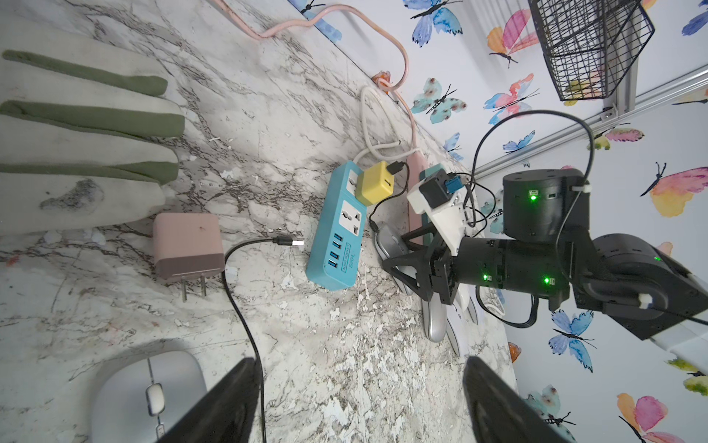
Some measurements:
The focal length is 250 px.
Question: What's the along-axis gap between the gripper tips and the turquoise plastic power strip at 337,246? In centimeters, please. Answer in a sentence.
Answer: Only counting the approach direction, the turquoise plastic power strip at 337,246 is forward of the fingertip plane by 18.2 centimeters.

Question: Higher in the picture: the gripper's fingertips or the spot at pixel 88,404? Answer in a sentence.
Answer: In the picture, the gripper's fingertips appear higher than the spot at pixel 88,404.

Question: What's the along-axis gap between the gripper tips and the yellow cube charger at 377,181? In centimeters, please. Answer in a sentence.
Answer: Only counting the approach direction, the yellow cube charger at 377,181 is forward of the fingertip plane by 23.0 centimeters.

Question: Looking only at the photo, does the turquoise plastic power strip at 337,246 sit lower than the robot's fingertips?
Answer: No.

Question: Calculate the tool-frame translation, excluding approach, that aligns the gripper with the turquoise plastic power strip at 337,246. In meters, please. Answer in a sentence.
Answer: In the tool frame, pointing the fingers straight at the turquoise plastic power strip at 337,246 calls for a shift of 0.023 meters left and 0.060 meters down.

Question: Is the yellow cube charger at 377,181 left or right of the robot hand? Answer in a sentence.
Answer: Relative to my fingers, the yellow cube charger at 377,181 is on my right.

